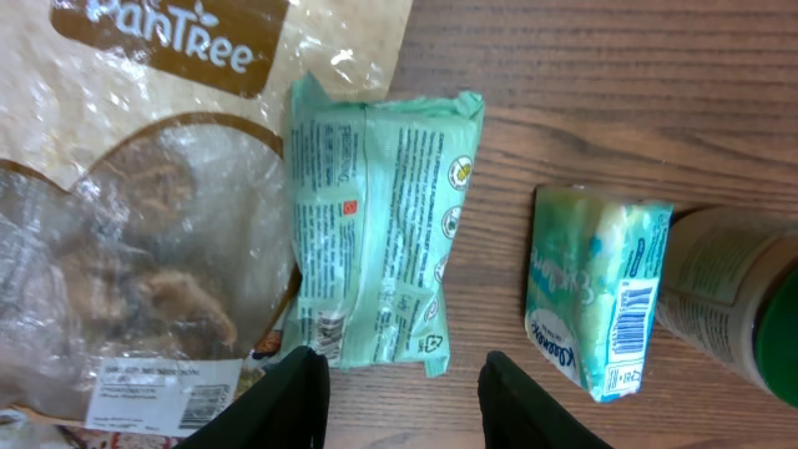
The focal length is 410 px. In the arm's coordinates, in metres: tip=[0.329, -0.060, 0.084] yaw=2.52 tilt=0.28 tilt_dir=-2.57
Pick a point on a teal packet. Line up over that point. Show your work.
Teal packet: at (378, 155)
Going straight down, the gripper lands at: (379, 277)
Error right in the picture: about -0.001 m
Error up in the picture: about 0.049 m
Picture right, in the arm's axes = (cos(yaw), sin(yaw)) = (cos(2.52), sin(2.52)) = (-0.813, 0.582)
Picture up, in the arm's axes = (-sin(yaw), cos(yaw)) = (-0.582, -0.813)
Move = error right * picture right + error up * picture up = -0.001 * (-0.813, 0.582) + 0.049 * (-0.582, -0.813) = (-0.028, -0.040) m
New position = tip + move = (0.329, -0.060) + (-0.028, -0.040) = (0.301, -0.100) m
Distance to move = sqrt((-0.028)^2 + (-0.040)^2) = 0.049 m
Lined up before the move (within 0.02 m)? 0.049 >= 0.02, so no
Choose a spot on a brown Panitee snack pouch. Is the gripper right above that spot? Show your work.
Brown Panitee snack pouch: at (147, 267)
Going straight down, the gripper lands at: (379, 277)
Error right in the picture: about -0.085 m
Error up in the picture: about 0.008 m
Picture right, in the arm's axes = (cos(yaw), sin(yaw)) = (cos(2.52), sin(2.52)) = (-0.813, 0.582)
Picture up, in the arm's axes = (-sin(yaw), cos(yaw)) = (-0.582, -0.813)
Move = error right * picture right + error up * picture up = -0.085 * (-0.813, 0.582) + 0.008 * (-0.582, -0.813) = (0.064, -0.056) m
New position = tip + move = (0.329, -0.060) + (0.064, -0.056) = (0.393, -0.116) m
Distance to move = sqrt(0.064^2 + (-0.056)^2) = 0.085 m
Lined up (within 0.02 m)? 0.085 >= 0.02, so no
